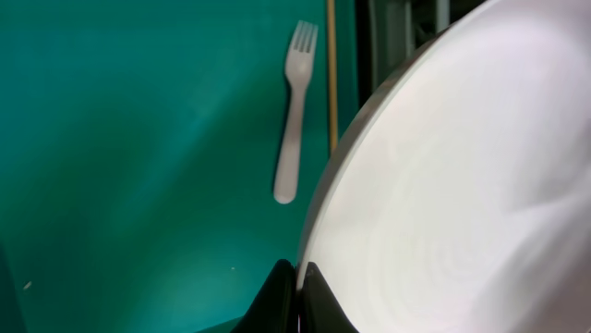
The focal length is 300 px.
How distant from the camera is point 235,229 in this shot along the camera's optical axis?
266 mm

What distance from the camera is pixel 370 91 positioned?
27.1 cm

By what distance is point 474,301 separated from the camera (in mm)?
137

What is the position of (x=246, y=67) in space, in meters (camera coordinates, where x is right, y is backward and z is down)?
(-0.042, -0.249, -0.083)

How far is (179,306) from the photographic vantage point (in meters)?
0.257

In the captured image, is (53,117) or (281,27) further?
(281,27)

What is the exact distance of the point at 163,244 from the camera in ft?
0.801

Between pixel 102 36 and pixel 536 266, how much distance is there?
29.7 cm

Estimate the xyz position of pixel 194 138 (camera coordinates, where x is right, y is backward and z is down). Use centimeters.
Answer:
(-8.2, -24.1, -2.3)

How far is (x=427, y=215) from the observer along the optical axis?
108mm

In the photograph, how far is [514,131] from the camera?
11.1cm

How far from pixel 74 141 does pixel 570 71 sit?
0.906 feet

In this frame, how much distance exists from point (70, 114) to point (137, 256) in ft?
0.382

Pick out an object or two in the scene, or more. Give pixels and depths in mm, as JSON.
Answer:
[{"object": "fork", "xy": [295, 119], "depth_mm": 268}]

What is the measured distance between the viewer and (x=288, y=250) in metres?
0.291

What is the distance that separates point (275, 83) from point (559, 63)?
0.195 metres

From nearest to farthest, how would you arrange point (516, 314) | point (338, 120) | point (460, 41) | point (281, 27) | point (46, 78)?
point (460, 41)
point (516, 314)
point (46, 78)
point (281, 27)
point (338, 120)

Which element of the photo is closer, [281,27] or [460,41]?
[460,41]
